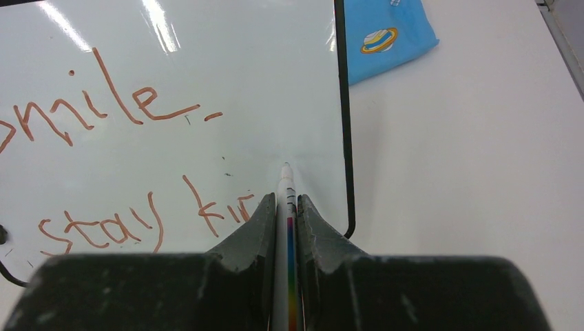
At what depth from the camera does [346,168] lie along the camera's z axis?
0.712 feet

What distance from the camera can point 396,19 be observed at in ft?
1.279

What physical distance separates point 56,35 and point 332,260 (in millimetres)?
198

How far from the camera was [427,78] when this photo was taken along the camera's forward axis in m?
0.377

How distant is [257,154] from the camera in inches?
8.23

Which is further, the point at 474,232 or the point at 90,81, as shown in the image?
the point at 474,232

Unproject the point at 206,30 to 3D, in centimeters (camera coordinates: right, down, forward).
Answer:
(-4.9, -7.8, 17.0)

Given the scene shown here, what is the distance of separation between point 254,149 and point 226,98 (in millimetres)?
39

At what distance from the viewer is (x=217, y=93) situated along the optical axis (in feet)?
0.616

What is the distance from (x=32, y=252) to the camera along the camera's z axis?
0.240 metres

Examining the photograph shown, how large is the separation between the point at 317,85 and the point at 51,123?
17.4cm

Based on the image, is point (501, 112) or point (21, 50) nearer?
point (21, 50)

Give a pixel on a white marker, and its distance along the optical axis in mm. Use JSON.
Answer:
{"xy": [284, 186], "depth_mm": 155}

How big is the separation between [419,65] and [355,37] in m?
0.093

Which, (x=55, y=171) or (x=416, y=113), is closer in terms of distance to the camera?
(x=55, y=171)

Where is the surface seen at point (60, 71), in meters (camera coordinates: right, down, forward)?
(-0.138, -0.057, 0.177)

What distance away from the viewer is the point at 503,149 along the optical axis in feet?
1.068

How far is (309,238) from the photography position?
90 mm
